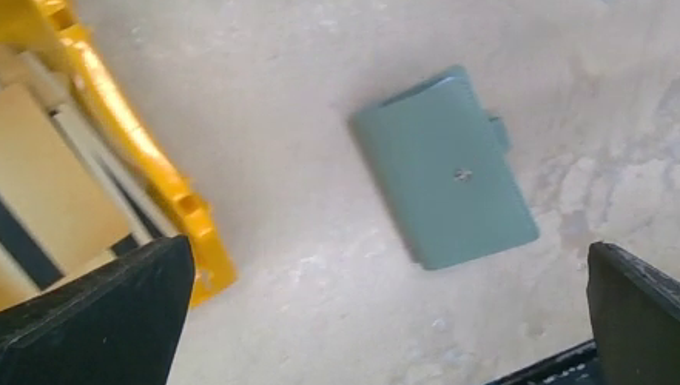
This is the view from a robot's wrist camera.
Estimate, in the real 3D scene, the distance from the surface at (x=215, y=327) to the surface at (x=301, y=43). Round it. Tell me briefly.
approx 17 centimeters
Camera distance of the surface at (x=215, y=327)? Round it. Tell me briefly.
Depth: 38 centimeters.
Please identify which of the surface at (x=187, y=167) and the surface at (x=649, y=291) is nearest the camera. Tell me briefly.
The surface at (x=649, y=291) sits closer.
